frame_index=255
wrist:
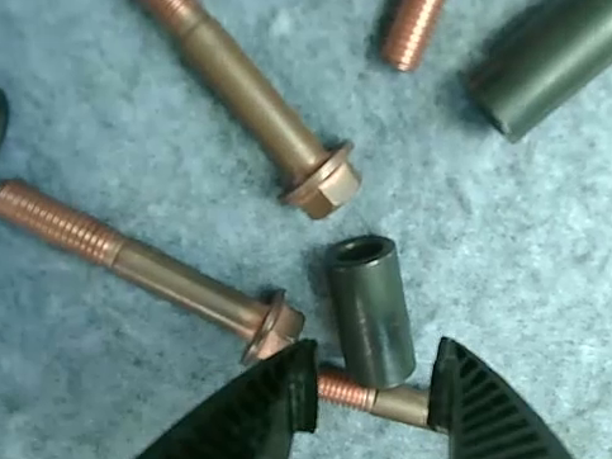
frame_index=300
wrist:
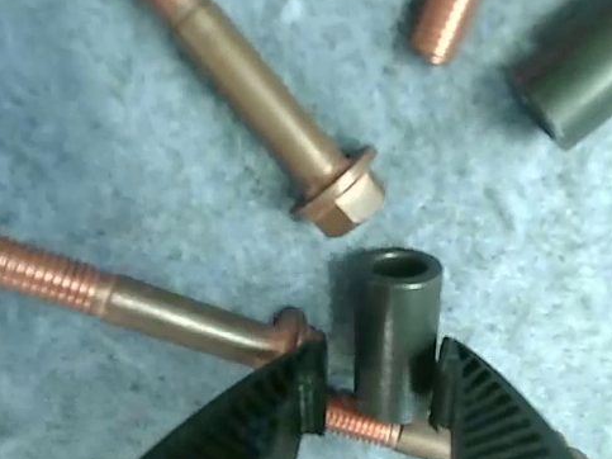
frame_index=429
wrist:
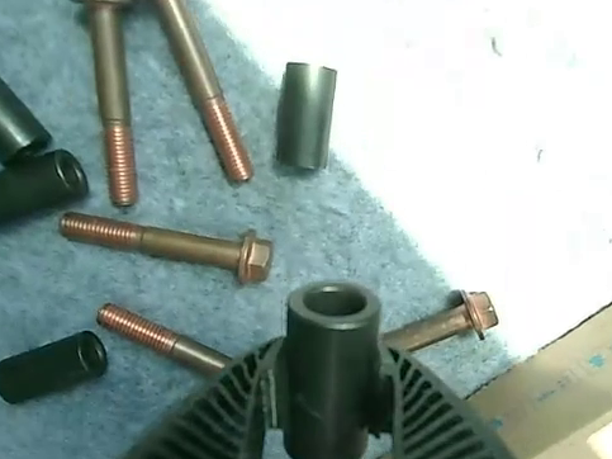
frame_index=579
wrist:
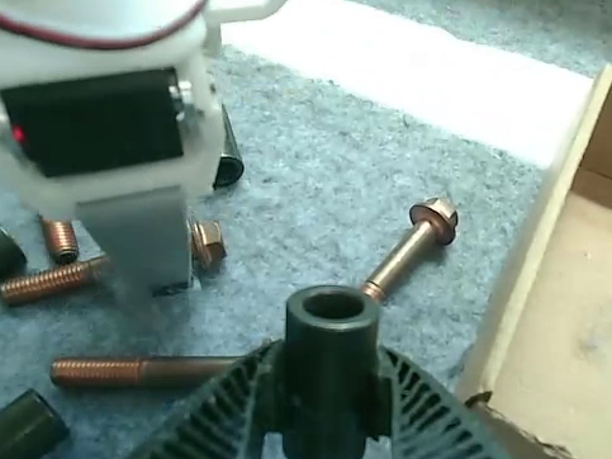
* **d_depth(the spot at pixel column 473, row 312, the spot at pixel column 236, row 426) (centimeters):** 10.9
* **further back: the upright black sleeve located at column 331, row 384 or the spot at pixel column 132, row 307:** spot at pixel column 132, row 307
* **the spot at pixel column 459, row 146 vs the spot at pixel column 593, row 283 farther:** spot at pixel column 459, row 146
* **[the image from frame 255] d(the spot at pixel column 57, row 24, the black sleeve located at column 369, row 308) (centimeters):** 8.8
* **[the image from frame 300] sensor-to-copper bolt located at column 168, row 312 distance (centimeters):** 11.9
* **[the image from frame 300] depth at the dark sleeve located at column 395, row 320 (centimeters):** 10.8
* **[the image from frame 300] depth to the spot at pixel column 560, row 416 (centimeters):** 12.8
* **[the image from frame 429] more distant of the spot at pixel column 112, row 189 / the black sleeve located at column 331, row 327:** spot at pixel column 112, row 189
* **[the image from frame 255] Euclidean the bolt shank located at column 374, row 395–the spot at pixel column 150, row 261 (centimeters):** 6.6
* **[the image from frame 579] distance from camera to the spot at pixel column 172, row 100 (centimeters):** 11.8
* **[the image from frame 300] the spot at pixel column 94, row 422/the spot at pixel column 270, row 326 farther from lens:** spot at pixel column 94, row 422
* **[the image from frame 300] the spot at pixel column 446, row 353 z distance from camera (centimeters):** 11.2
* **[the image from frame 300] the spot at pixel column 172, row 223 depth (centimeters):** 12.0
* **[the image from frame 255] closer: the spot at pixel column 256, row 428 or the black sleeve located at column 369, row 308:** spot at pixel column 256, row 428
